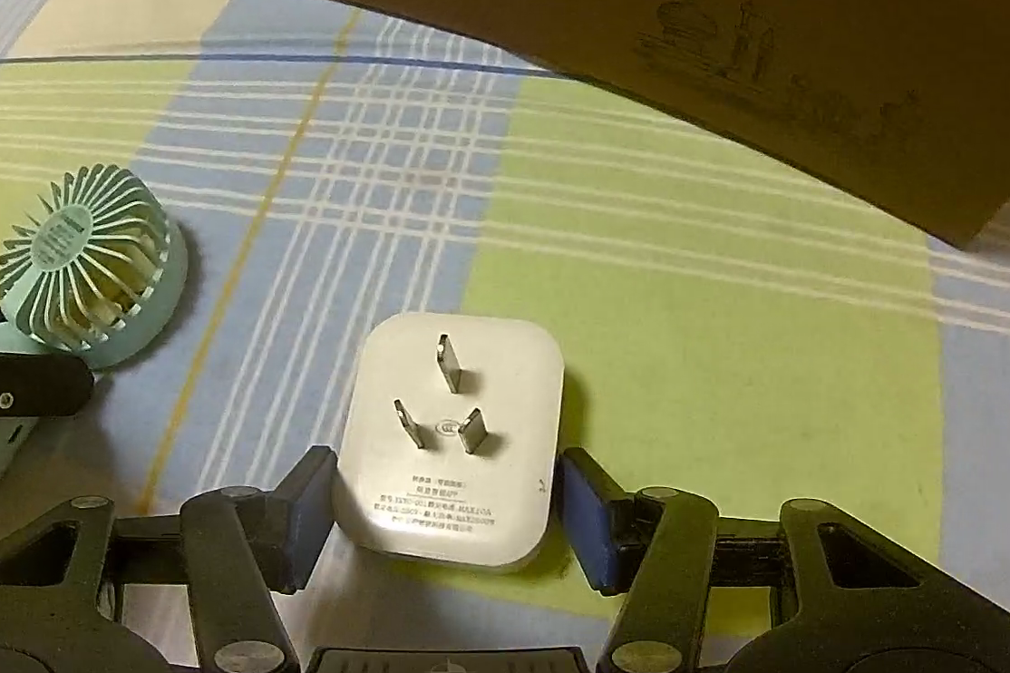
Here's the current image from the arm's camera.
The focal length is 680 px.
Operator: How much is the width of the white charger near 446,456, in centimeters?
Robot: 4.3
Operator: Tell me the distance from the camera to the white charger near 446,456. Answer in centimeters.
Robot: 13.1
